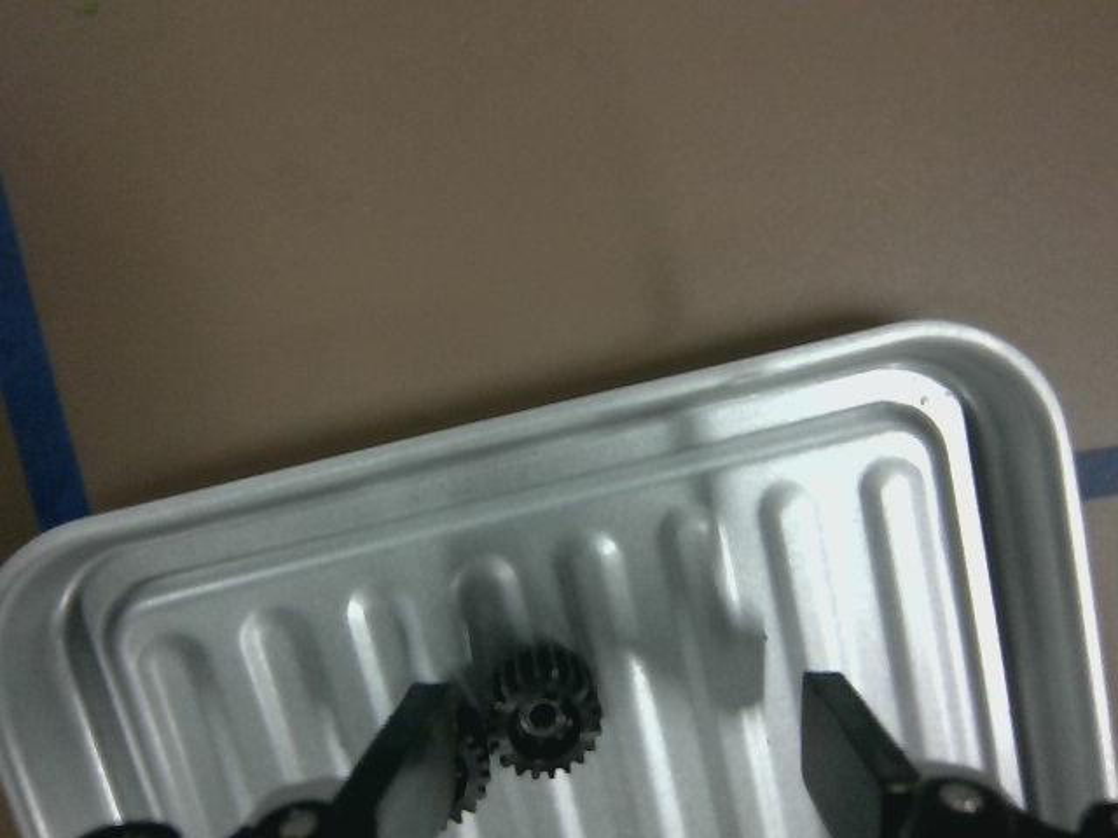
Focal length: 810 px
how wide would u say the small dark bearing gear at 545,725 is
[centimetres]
2.0 cm, roughly.

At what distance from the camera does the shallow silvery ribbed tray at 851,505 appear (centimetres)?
Maybe 15.7 cm.

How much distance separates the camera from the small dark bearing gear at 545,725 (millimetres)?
About 151 mm.

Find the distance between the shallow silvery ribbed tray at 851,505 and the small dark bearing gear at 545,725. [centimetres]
The distance is about 7.2 cm.

